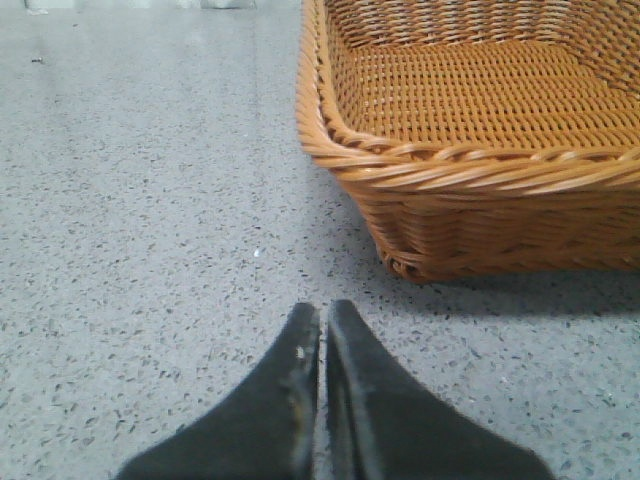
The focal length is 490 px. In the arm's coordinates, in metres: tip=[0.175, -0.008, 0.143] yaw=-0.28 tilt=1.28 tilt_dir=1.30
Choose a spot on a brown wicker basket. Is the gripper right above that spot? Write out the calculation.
Brown wicker basket: at (471, 170)
Where the gripper would land: (314, 453)
Gap right in the picture ≈ 0.041 m
Gap up in the picture ≈ 0.044 m
Picture right, in the arm's axes = (cos(yaw), sin(yaw)) = (cos(-0.28), sin(-0.28)) = (0.961, -0.276)
Picture up, in the arm's axes = (-sin(yaw), cos(yaw)) = (0.276, 0.961)
Move = gap right · picture right + gap up · picture up = 0.041 · (0.961, -0.276) + 0.044 · (0.276, 0.961) = (0.052, 0.031) m
New position = tip + move = (0.175, -0.008) + (0.052, 0.031) = (0.227, 0.023) m
Distance to move = √(0.052² + 0.031²) = 0.061 m
Lined up (within 0.02 m)? 0.061 ≥ 0.02, so no
